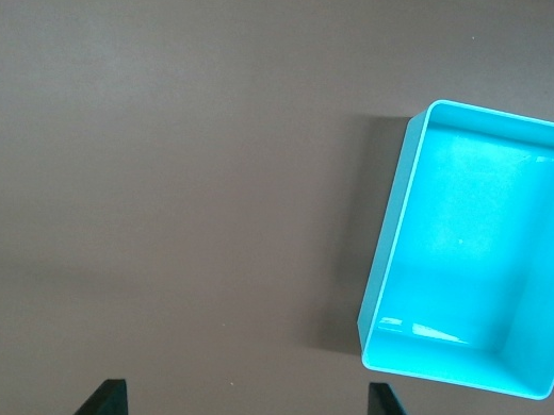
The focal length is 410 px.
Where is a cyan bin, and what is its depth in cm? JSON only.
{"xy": [383, 274], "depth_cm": 49.4}
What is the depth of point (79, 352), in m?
0.620
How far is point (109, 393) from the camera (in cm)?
13.5
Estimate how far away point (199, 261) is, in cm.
58.4
